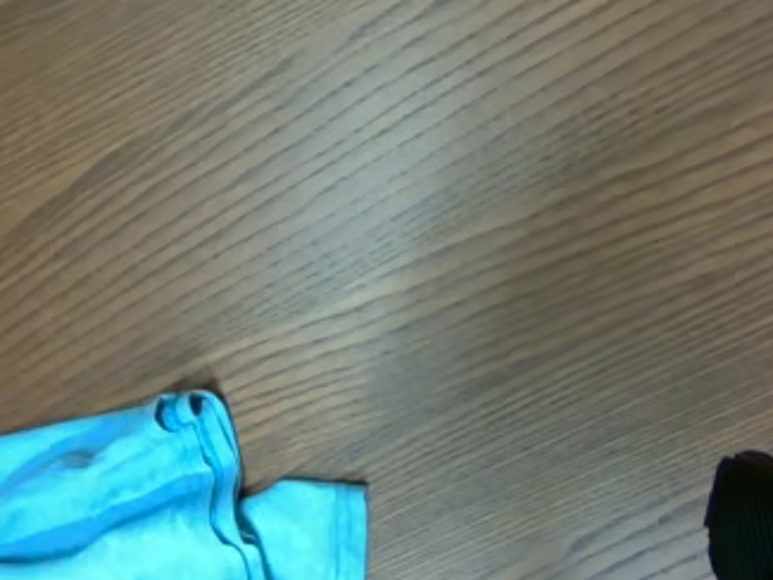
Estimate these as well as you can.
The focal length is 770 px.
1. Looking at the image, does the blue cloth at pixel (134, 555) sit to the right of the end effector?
Nope.
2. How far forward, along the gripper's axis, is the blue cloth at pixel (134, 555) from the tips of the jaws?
223 mm.
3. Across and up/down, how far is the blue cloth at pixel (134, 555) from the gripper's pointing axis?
Left: 115 mm and down: 266 mm.
